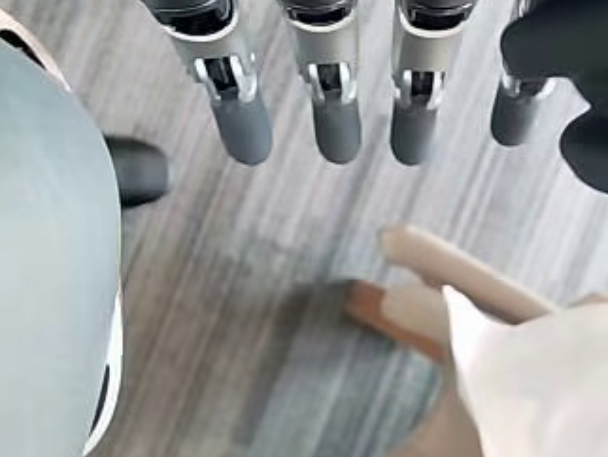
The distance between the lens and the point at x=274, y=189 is 62.2 cm.
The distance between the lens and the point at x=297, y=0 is 13.6 cm.
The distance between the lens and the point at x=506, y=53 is 7.2 cm.
